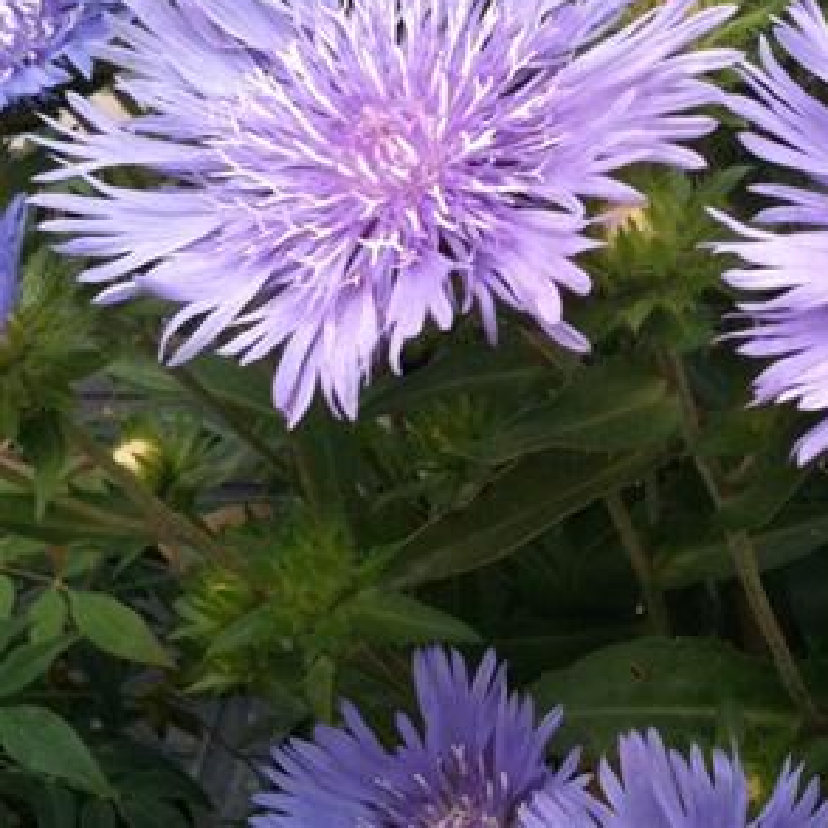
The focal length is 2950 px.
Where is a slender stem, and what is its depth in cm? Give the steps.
Position in the image: (742, 556)
Edge pixels: (666, 356), (812, 722)
Size in the image = sqrt((812 - 666)**2 + (722 - 356)**2) = 394 px
Real size ~ 5.1 cm
Depth = focal length * real size / size in the image = 2950 * 5.1 / 394 = 38.2 cm
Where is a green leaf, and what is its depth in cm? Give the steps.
Position in the image: (516, 513)
Edge pixels: (392, 575), (654, 452)
Size in the image = sqrt((654 - 392)**2 + (575 - 452)**2) = 289 px
Real size ~ 3.7 cm
Depth = focal length * real size / size in the image = 2950 * 3.7 / 289 = 37.8 cm
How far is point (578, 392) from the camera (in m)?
0.361
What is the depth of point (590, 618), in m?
0.443
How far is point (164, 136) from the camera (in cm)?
35.3
